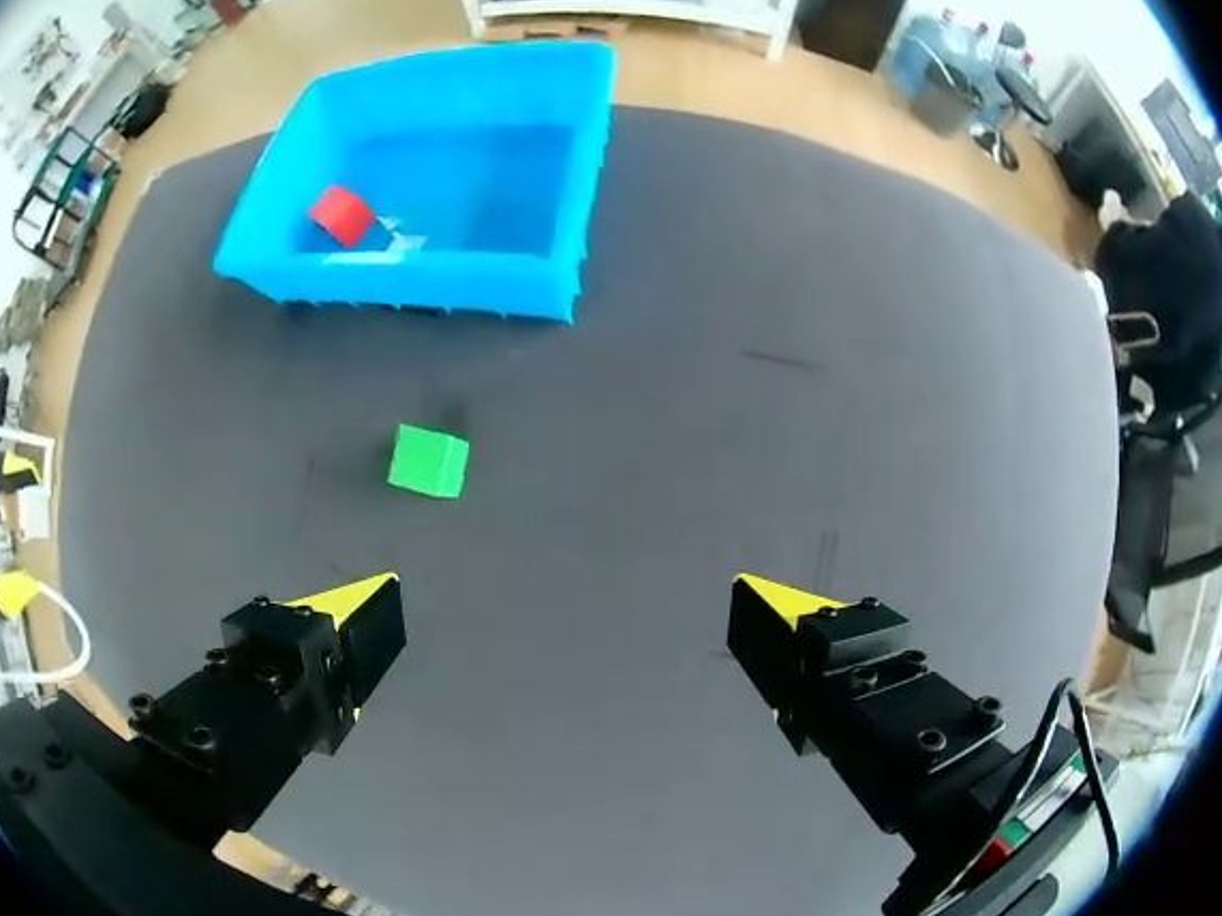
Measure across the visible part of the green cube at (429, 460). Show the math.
Real span: about 3.1 cm
Edge pixels: (422, 494), (436, 431)
Apparent span = sqrt((436 - 422)^2 + (494 - 431)^2) = 65 px
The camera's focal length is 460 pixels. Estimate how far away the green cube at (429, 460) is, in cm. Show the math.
Depth = focal length * real span / apparent span = 460 * 3.1 / 65 = 21.9 cm
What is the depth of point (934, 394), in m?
0.219
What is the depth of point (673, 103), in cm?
109.7
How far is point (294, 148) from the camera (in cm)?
22.6
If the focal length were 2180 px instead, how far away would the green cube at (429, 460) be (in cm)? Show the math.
Depth = focal length * real span / apparent span = 2180 * 3.1 / 65 = 104.0 cm
